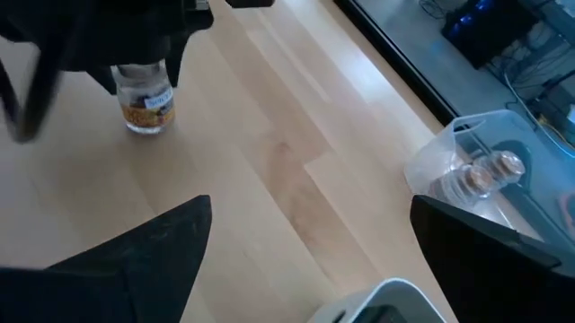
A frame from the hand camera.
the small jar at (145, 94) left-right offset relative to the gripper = 11.5 cm left
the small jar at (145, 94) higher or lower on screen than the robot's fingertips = higher
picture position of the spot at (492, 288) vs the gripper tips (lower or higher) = lower
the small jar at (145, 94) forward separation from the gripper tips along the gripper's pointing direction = 12.1 cm
